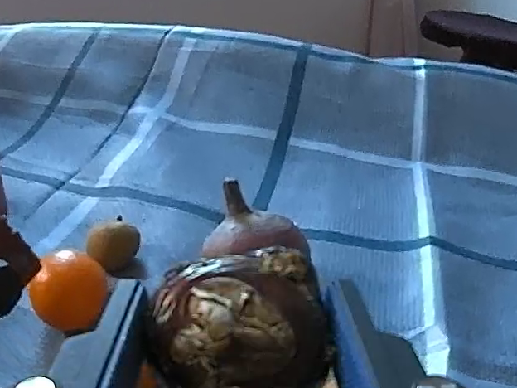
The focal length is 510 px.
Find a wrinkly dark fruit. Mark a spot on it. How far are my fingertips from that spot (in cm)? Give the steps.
Where the fingertips would meet: pixel (235, 303), depth ~ 12.9 cm
Wrinkly dark fruit: pixel (239, 350), depth ~ 9.6 cm
Ahead = object depth - fingertip depth = 9.6 - 12.9 = -3.3 cm
Right of the fingertips ~ 0.1 cm
Down from the fingertips ~ 0.0 cm
Straight-line distance = sqrt(ahead**2 + right**2 + down**2) = sqrt((-3.3)**2 + 0.1**2 + 0.0**2) = 3.3 cm
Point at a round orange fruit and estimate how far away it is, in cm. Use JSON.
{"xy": [70, 290], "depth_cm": 20.4}
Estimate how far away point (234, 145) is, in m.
0.37
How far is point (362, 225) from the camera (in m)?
0.29
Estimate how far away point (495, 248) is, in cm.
27.1
